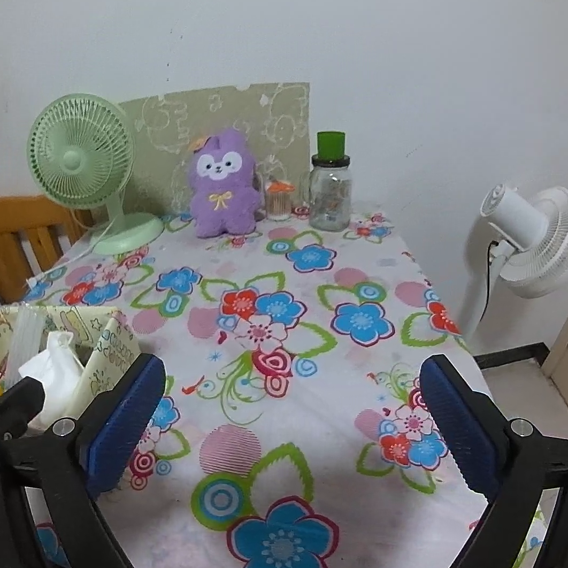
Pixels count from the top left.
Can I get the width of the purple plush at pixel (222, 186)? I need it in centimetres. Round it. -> 13 centimetres, roughly.
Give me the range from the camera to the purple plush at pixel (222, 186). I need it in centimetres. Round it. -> Roughly 61 centimetres.
